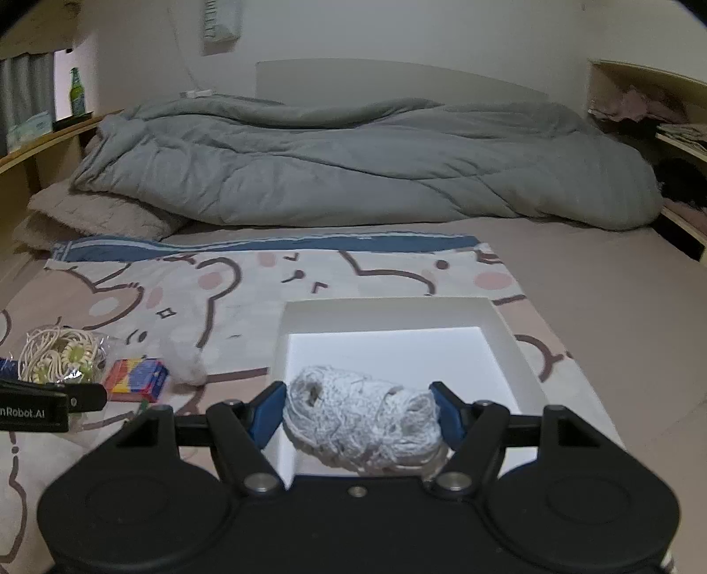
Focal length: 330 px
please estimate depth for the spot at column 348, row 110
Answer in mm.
895 mm.

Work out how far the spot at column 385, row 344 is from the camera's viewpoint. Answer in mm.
419 mm.

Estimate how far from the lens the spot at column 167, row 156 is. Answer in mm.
623 mm.

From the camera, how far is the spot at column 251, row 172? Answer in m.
0.70 m.

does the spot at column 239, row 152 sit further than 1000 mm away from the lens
No.

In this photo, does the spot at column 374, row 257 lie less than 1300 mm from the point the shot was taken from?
Yes.

